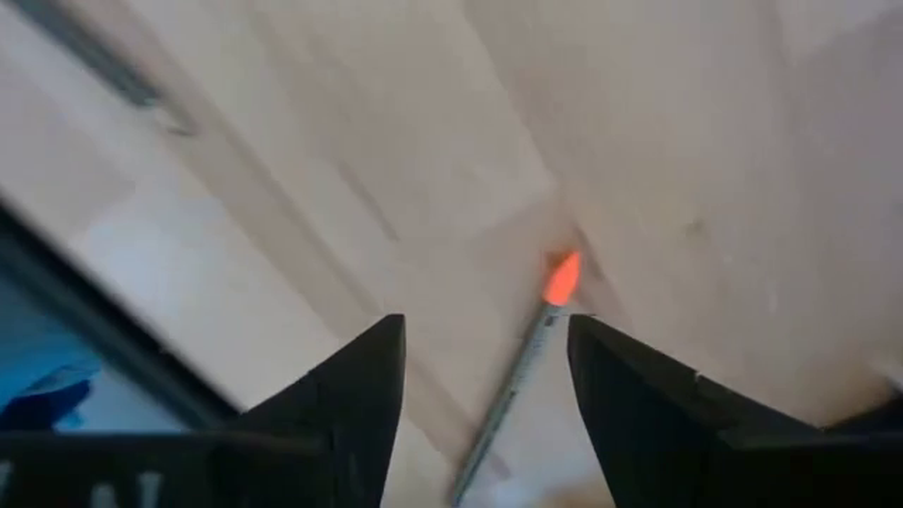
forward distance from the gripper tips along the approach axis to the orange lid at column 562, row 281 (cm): 9.4
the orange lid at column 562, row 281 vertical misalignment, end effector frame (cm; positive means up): -2.9
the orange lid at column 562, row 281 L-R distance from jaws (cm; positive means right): +4.0
